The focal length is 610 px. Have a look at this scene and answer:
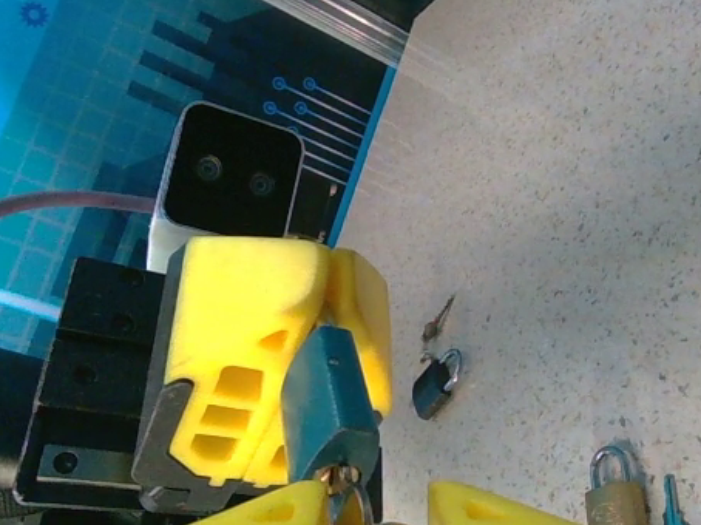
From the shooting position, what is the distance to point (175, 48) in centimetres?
79.1

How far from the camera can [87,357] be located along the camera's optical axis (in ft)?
0.555

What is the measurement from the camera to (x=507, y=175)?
1.421 feet

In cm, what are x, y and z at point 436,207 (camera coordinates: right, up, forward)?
(7.4, 4.7, 52.5)

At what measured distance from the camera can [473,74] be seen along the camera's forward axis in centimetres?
56.2

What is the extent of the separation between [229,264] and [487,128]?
40.3cm

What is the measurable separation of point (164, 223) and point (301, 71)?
2.279 feet

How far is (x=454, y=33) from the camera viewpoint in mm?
653

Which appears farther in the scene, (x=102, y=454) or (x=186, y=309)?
(x=102, y=454)

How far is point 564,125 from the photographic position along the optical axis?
0.387 meters

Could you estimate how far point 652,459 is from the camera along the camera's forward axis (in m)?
0.236

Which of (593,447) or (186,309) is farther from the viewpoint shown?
(593,447)

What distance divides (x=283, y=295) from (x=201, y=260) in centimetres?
2.5

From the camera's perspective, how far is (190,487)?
14.6 cm

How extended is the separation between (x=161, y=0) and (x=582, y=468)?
0.756 metres

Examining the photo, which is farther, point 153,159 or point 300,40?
point 300,40

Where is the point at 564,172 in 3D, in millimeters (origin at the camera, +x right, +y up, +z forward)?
(131, 55, 369)

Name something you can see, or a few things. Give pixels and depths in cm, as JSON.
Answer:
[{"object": "teal padlock", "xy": [329, 394], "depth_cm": 9.8}, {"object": "brass key", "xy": [355, 518], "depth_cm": 9.3}, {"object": "blue key", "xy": [672, 510], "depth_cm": 21.9}, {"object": "brass padlock", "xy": [615, 490], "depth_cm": 23.5}, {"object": "small dark padlock", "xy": [437, 385], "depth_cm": 39.1}]
